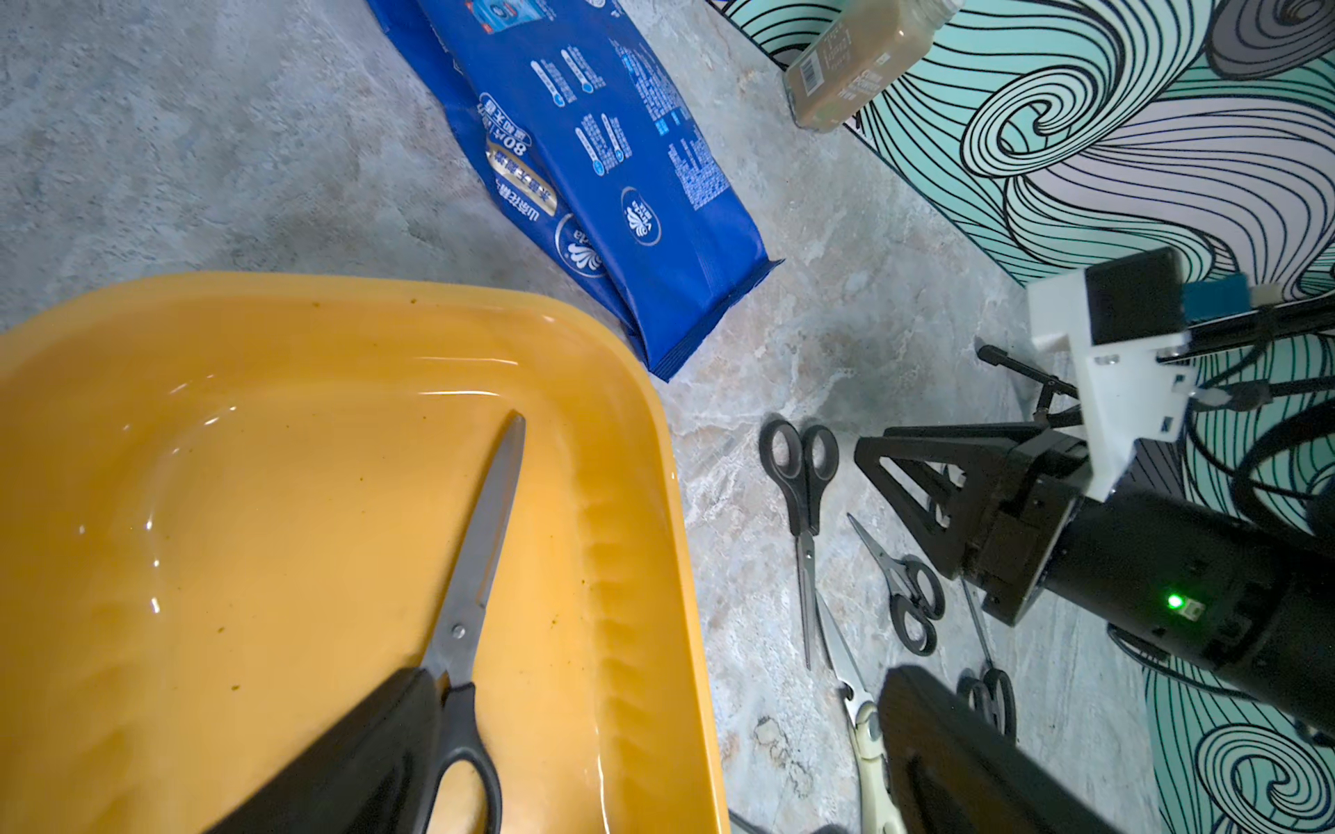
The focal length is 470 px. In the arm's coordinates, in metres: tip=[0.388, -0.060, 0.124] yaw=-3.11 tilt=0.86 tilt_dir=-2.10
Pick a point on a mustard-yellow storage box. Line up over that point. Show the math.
Mustard-yellow storage box: at (215, 346)
Where the gripper would land: (513, 618)
Offset right in the picture ≈ -0.094 m
Offset up in the picture ≈ 0.075 m
Picture right, in the arm's axes = (cos(yaw), sin(yaw)) = (cos(-3.11), sin(-3.11)) = (-1.000, -0.032)
Picture up, in the arm's axes = (-sin(yaw), cos(yaw)) = (0.032, -1.000)
Move = offset right × picture right + offset up × picture up = -0.094 × (-1.000, -0.032) + 0.075 × (0.032, -1.000) = (0.096, -0.072) m
Goal = tip + move = (0.388, -0.060) + (0.096, -0.072) = (0.484, -0.132) m
Length of the move = √(0.096² + (-0.072)²) = 0.120 m
Lined up already (within 0.02 m)? 0.120 ≥ 0.02, so no
